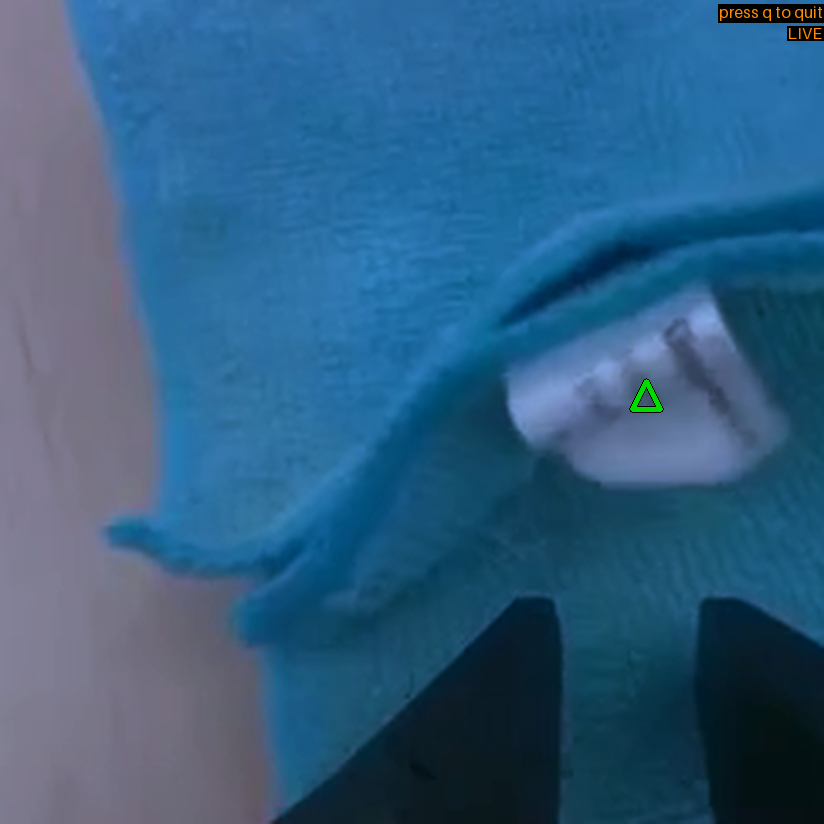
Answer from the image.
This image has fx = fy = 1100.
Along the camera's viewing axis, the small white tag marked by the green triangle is 12.3 centimetres out.
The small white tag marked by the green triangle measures 2.4 centimetres across.
